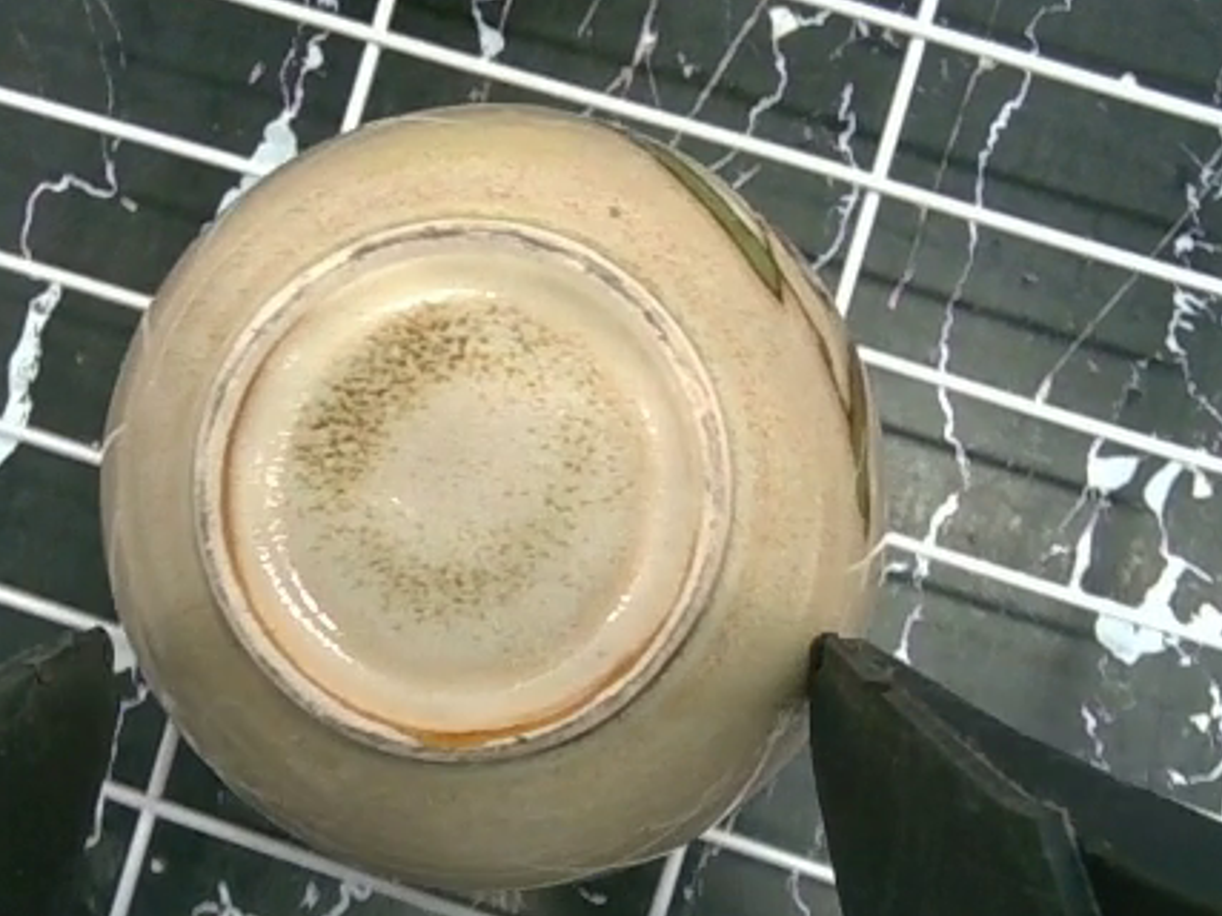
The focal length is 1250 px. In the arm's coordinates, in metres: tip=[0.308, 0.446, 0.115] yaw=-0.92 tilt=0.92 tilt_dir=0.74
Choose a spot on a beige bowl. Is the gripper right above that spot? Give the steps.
Beige bowl: pixel (493, 519)
Going straight down, the gripper lands at: (452, 666)
Gap right in the picture ~ 0.007 m
Gap up in the picture ~ 0.016 m
Picture right, in the arm's axes = (cos(yaw), sin(yaw)) = (cos(-0.92), sin(-0.92)) = (0.606, -0.796)
Picture up, in the arm's axes = (-sin(yaw), cos(yaw)) = (0.796, 0.606)
Move = gap right * picture right + gap up * picture up = 0.007 * (0.606, -0.796) + 0.016 * (0.796, 0.606) = (0.017, 0.004) m
New position = tip + move = (0.308, 0.446) + (0.017, 0.004) = (0.325, 0.450) m
Length of the move = sqrt(0.017**2 + 0.004**2) = 0.017 m
Lined up (within 0.02 m)? 0.017 < 0.02, so yes
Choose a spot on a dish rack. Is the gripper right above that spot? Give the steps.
Dish rack: pixel (848, 170)
Going straight down, the gripper lands at: (452, 666)
Gap right in the picture ~ 0.063 m
Gap up in the picture ~ 0.088 m
Picture right, in the arm's axes = (cos(yaw), sin(yaw)) = (cos(-0.92), sin(-0.92)) = (0.606, -0.796)
Picture up, in the arm's axes = (-sin(yaw), cos(yaw)) = (0.796, 0.606)
Move = gap right * picture right + gap up * picture up = 0.063 * (0.606, -0.796) + 0.088 * (0.796, 0.606) = (0.108, 0.003) m
New position = tip + move = (0.308, 0.446) + (0.108, 0.003) = (0.416, 0.449) m
Length of the move = sqrt(0.108**2 + 0.003**2) = 0.108 m
Lined up (within 0.02 m)? 0.108 >= 0.02, so no
